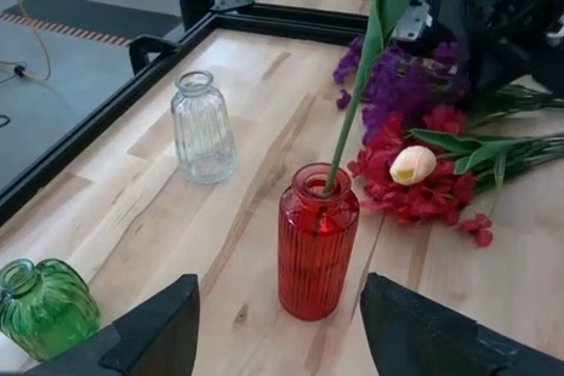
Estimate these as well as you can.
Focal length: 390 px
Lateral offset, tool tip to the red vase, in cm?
right: 3.4 cm
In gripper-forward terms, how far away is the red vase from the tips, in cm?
roughly 12.7 cm
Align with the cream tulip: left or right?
right
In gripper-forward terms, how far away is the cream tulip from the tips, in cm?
roughly 23.8 cm
